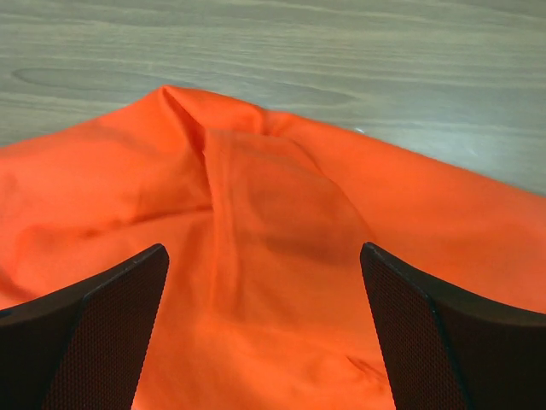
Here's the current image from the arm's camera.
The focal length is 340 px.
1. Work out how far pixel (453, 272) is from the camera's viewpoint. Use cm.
21
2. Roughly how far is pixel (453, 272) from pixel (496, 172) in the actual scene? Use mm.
67
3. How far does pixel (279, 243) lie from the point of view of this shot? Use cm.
22
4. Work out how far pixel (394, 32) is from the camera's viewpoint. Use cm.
21
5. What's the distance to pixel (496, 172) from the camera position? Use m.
0.21
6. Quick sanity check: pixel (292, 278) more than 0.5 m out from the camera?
no
